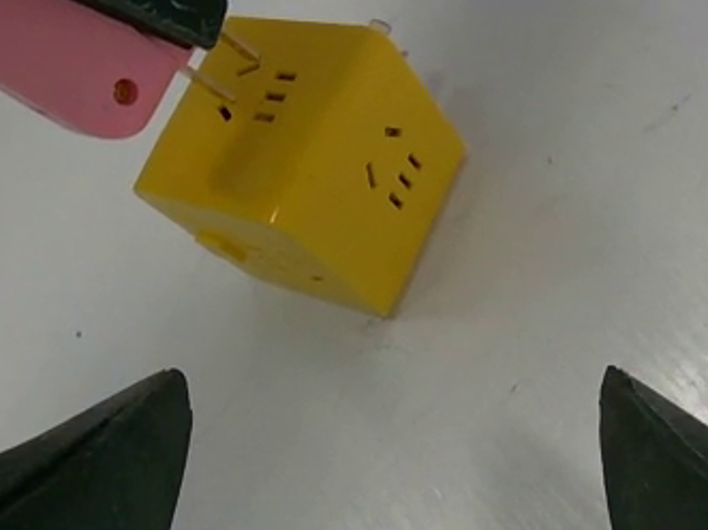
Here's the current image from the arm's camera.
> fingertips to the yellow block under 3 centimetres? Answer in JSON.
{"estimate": false}
